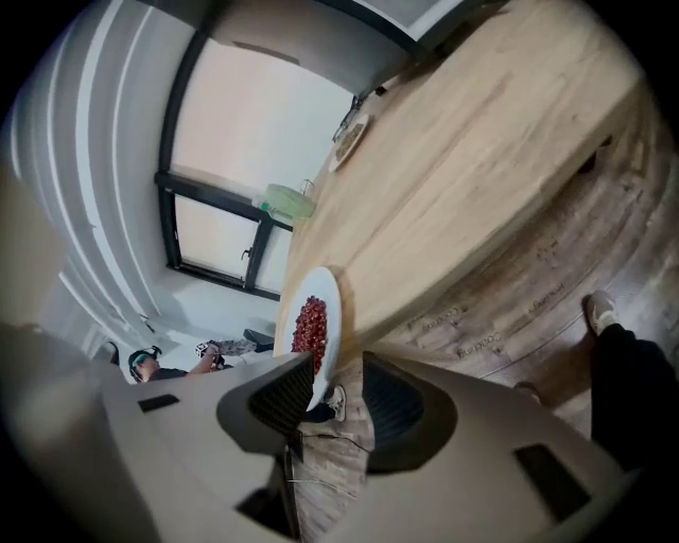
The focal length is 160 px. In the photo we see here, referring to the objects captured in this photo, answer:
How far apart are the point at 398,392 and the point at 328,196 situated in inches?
12.55

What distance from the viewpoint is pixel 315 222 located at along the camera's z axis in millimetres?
322

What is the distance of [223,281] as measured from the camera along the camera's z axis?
1385mm

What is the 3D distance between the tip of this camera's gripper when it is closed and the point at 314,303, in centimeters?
5.7

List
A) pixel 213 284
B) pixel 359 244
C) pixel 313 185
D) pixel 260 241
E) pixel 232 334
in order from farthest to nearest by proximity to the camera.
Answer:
pixel 232 334, pixel 213 284, pixel 260 241, pixel 313 185, pixel 359 244

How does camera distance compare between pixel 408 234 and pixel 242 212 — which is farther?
pixel 242 212

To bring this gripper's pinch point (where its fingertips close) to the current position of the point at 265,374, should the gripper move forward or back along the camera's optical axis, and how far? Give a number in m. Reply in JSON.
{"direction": "back", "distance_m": 0.042}

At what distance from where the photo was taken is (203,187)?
0.78 metres

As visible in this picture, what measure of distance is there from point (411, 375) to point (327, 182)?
392 millimetres

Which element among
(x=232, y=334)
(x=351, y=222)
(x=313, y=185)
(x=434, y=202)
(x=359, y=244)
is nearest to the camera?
(x=434, y=202)

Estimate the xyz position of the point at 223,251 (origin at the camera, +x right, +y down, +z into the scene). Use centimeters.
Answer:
(-100.3, -19.0, 120.5)

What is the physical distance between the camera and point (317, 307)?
0.15 m

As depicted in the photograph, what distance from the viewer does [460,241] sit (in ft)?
0.21

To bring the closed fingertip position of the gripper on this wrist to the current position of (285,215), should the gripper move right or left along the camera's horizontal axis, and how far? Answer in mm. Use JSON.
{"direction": "left", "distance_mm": 127}

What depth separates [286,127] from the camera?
0.67m

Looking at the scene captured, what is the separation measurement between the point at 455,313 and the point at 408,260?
0.76 m

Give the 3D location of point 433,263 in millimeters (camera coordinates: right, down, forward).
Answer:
(50, -5, 77)

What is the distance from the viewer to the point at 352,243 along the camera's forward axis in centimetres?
16.1

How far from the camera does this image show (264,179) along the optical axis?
34.68 inches

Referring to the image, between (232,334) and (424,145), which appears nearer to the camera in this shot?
(424,145)

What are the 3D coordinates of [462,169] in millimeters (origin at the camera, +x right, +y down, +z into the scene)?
(71, -60, 69)

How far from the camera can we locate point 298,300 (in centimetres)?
20.6

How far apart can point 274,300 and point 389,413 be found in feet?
5.75

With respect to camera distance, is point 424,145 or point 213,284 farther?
point 213,284

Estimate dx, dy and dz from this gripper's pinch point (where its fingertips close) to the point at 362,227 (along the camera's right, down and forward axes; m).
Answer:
(0.030, -0.099, 0.047)

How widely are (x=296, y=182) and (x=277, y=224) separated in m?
0.31

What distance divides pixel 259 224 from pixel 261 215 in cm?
7.9
